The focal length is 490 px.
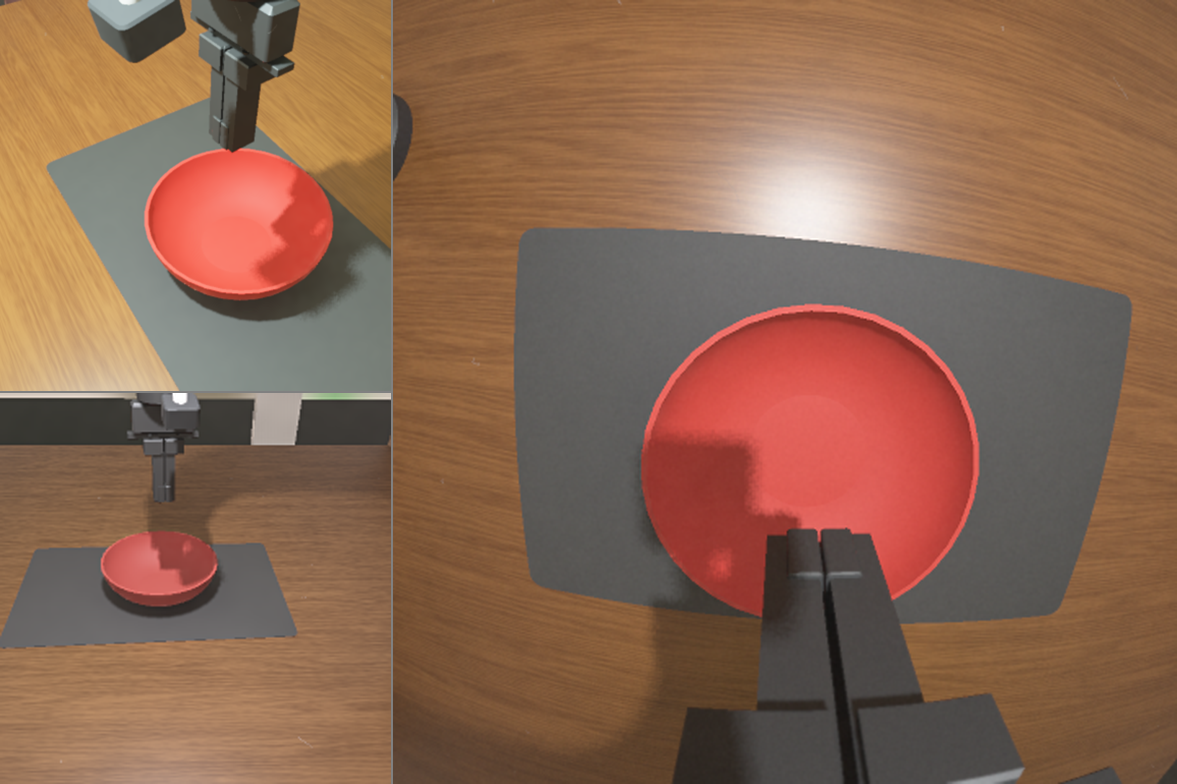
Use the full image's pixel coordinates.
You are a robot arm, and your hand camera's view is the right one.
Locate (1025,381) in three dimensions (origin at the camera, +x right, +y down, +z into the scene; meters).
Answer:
(0.157, -0.007, 0.291)

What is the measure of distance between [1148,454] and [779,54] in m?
0.390

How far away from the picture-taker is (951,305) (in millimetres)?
281

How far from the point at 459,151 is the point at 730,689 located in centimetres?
45.1

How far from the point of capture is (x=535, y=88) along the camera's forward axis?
249 mm

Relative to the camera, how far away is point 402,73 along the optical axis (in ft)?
0.776

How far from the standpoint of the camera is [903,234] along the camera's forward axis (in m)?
0.274

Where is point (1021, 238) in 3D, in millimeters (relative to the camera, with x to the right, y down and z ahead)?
(151, -98, 274)

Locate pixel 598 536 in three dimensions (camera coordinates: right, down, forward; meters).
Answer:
(-0.128, 0.099, 0.307)

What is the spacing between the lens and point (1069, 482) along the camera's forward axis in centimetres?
30.6

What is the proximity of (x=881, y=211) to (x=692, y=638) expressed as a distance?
320 mm

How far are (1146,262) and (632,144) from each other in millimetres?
361

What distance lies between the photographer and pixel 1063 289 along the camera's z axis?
28.0 centimetres

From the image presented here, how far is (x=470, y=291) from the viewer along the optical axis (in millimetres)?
274

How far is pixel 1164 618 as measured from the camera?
341 mm

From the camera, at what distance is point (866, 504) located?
298mm

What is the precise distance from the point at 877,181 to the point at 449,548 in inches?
16.14

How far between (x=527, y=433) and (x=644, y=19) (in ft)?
0.941
